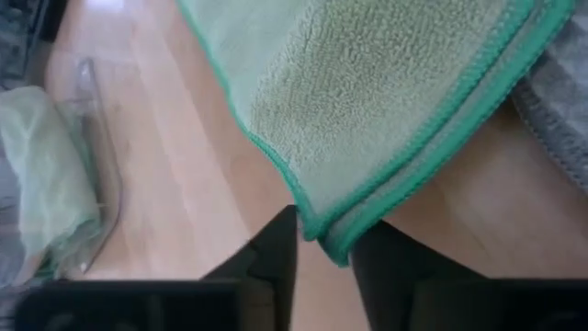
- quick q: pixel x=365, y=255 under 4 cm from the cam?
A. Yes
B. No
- B.
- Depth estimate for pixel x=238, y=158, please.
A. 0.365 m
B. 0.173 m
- B.
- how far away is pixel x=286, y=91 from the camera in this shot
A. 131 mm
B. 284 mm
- A.
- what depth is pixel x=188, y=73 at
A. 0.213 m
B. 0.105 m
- A.
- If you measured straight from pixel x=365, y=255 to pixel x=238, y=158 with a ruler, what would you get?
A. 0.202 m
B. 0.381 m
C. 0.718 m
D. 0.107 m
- D.
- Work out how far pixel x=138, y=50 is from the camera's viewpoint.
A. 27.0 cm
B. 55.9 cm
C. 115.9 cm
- A.
